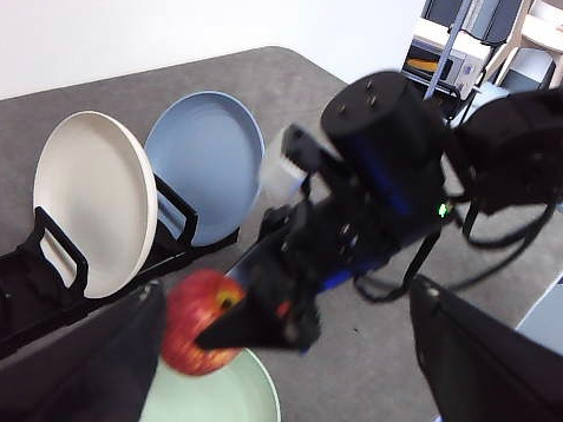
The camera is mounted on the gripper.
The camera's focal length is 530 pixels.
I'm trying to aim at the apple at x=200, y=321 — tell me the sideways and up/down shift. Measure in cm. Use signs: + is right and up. (-6.3, -15.1)
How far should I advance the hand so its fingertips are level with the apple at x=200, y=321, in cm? 20.8
